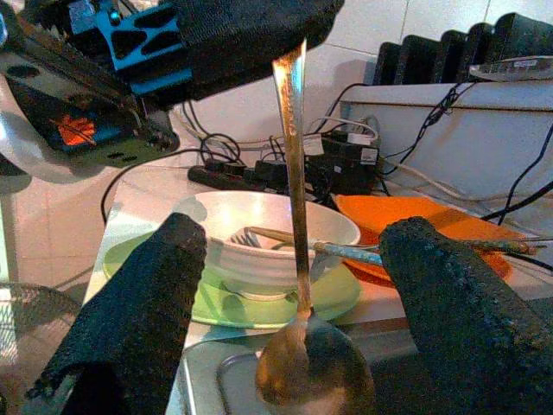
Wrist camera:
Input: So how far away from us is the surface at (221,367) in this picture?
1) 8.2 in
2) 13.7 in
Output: 1
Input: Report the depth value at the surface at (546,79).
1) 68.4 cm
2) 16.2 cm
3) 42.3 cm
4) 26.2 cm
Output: 3
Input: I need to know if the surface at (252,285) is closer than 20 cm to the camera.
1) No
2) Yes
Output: 1
